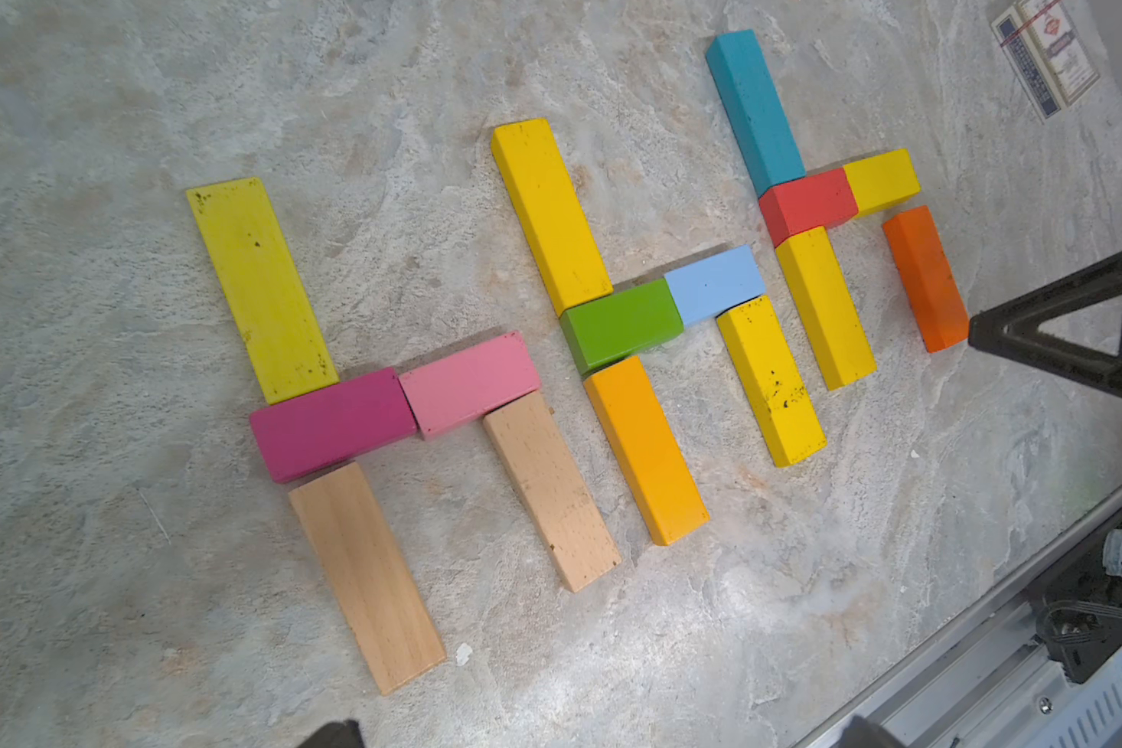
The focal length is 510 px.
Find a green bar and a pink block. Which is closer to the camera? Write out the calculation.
Green bar: pixel (621, 324), depth ~ 27.0 cm
Pink block: pixel (479, 378), depth ~ 24.4 cm
Compare the depths: 24.4 < 27.0
Closer to the camera: pink block
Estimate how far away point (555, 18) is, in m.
0.282
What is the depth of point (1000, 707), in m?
0.322
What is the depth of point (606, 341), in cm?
26.6
